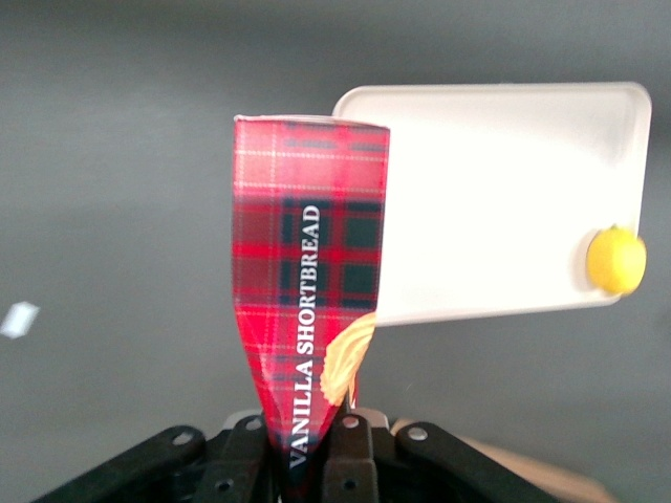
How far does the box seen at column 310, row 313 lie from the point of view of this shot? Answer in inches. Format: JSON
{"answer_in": 4.1}
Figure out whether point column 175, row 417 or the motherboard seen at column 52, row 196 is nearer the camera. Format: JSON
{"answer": null}
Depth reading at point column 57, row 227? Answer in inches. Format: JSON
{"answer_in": 16.5}
